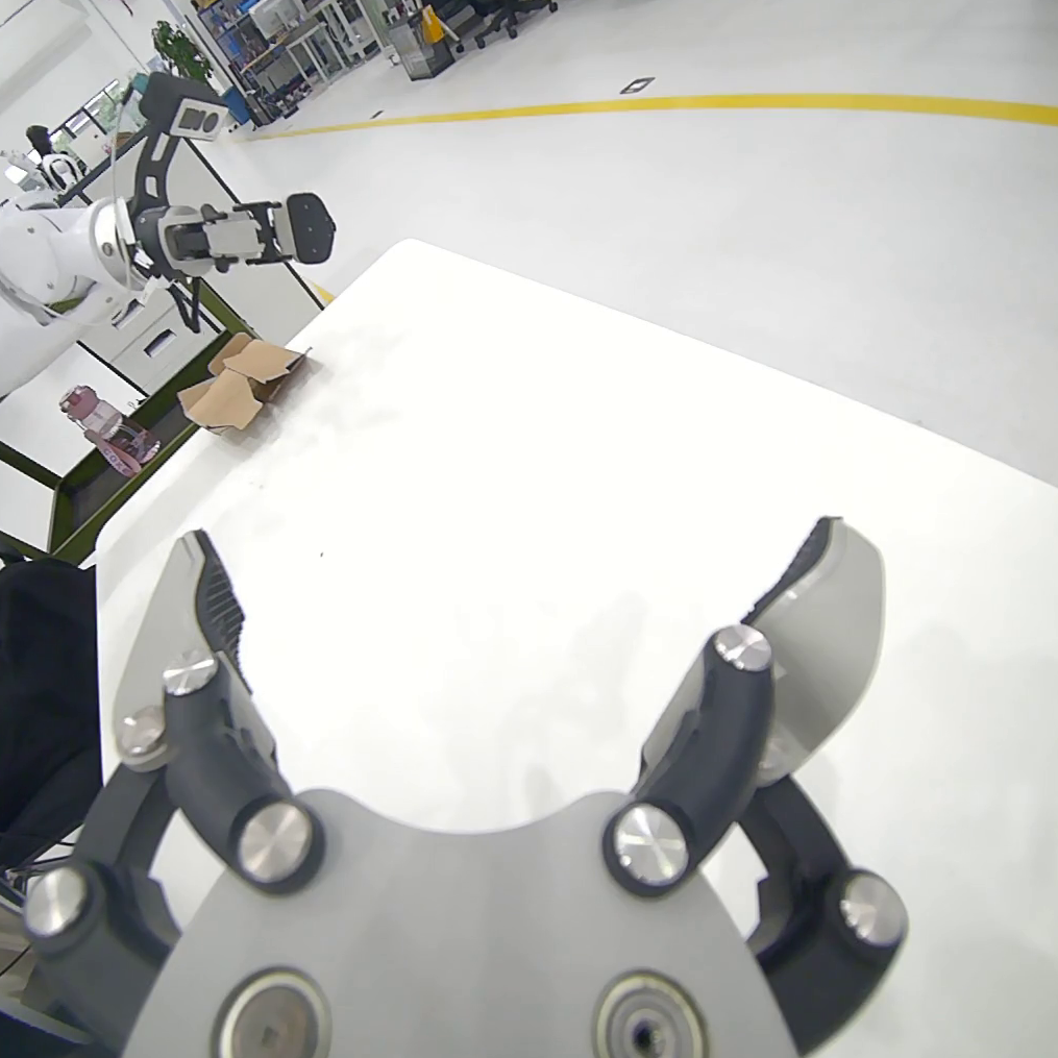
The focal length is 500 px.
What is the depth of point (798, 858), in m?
0.07
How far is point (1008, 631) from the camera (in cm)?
20.1
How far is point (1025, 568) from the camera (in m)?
0.21
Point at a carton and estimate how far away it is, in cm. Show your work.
Pixel: (250, 369)
Opposite edges: (198, 423), (274, 346)
Size in the image = sqrt((274 - 198)^2 + (423 - 346)^2) = 108 px
True size: about 13.0 cm
Distance = focal length * true size / size in the image = 500 * 13.0 / 108 = 60.2 cm
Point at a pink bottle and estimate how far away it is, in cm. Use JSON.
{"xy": [125, 445], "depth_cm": 96.4}
